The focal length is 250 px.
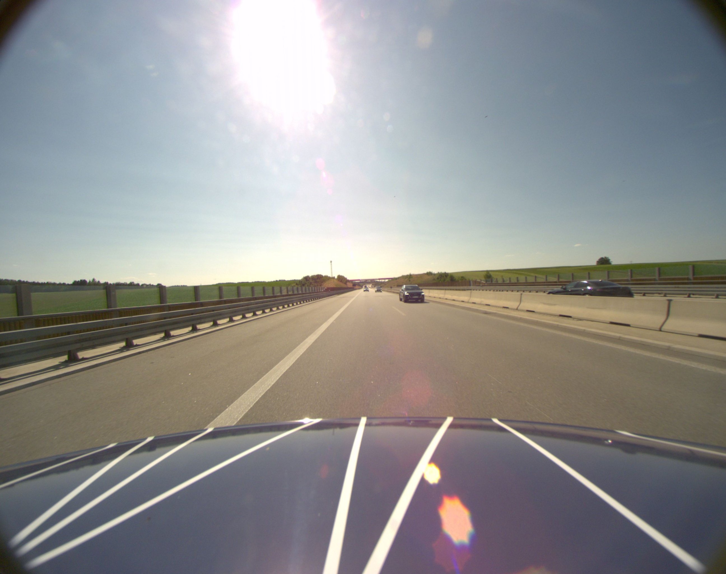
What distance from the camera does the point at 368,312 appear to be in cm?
1704

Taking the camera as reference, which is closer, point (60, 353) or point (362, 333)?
point (60, 353)

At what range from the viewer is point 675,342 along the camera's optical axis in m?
6.07

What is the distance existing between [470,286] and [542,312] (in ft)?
153

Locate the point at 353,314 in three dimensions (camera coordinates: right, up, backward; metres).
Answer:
(-0.67, -1.48, -15.10)

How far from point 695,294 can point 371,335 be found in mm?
12700

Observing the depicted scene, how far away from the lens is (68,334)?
18.4ft

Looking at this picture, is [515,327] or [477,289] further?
[477,289]

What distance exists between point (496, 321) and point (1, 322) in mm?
15332

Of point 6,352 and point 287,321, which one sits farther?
point 287,321

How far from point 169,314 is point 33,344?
16.9ft

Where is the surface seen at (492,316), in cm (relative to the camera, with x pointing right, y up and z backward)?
(641, -133, -1272)

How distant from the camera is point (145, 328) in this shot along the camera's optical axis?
8880 mm

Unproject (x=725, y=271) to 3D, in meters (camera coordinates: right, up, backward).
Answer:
(22.35, 1.13, -15.76)

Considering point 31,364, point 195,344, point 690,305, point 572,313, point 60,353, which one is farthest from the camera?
point 690,305

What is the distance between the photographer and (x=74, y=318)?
663cm

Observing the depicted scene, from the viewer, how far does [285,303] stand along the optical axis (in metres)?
20.1

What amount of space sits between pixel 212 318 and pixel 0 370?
614 cm

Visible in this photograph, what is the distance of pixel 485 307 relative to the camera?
52.1 feet

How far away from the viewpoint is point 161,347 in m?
7.45

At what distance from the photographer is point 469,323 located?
36.7 feet

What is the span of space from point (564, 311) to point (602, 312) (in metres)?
1.51

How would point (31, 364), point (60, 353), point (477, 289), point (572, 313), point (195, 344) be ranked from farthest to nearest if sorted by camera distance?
point (477, 289) → point (572, 313) → point (195, 344) → point (60, 353) → point (31, 364)
